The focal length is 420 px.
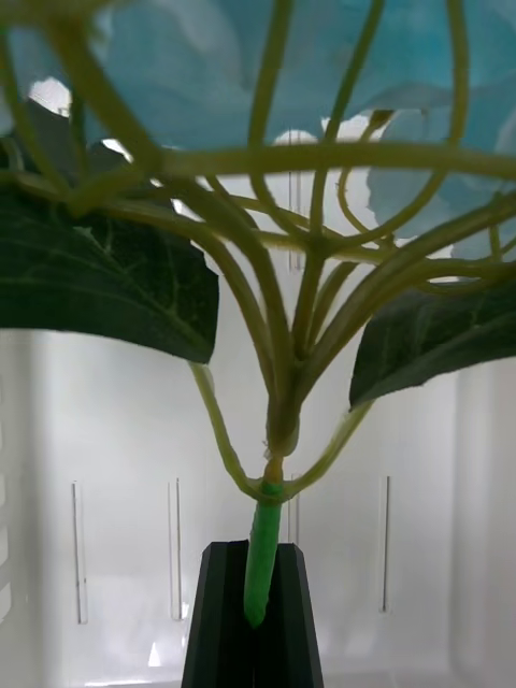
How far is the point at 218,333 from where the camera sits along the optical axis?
208mm

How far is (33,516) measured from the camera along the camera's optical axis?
20.6 cm

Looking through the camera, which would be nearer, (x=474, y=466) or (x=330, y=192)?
(x=330, y=192)

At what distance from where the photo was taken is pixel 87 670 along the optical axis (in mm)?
213

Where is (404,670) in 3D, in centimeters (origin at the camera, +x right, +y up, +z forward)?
(7.9, -17.3, 22.1)

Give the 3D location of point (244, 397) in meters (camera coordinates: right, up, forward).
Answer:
(-0.006, -0.027, 0.212)

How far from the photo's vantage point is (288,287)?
0.663 feet

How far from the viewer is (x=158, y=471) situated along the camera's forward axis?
0.210m

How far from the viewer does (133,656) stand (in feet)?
0.706

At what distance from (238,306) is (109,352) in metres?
0.066

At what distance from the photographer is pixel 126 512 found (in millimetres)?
211

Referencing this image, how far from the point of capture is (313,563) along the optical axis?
0.219 metres

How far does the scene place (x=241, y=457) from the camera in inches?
8.42

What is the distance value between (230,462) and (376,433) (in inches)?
3.00

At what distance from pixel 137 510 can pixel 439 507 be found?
158mm

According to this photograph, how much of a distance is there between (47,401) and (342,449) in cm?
14.8

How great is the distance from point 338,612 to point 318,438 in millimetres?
95

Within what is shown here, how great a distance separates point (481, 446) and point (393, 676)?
0.128 metres

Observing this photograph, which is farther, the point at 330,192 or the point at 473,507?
the point at 473,507

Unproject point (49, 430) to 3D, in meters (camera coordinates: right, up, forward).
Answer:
(-0.100, -0.042, 0.205)
